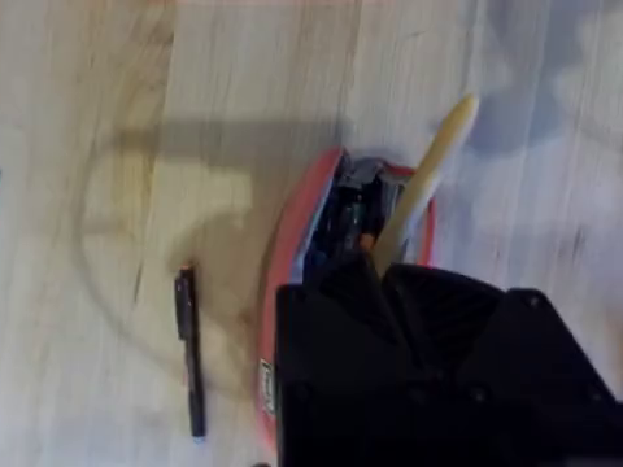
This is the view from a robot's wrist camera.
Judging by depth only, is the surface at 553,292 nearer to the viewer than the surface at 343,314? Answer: no
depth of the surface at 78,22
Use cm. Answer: 33.8 cm
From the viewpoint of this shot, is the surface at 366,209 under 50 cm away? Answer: yes
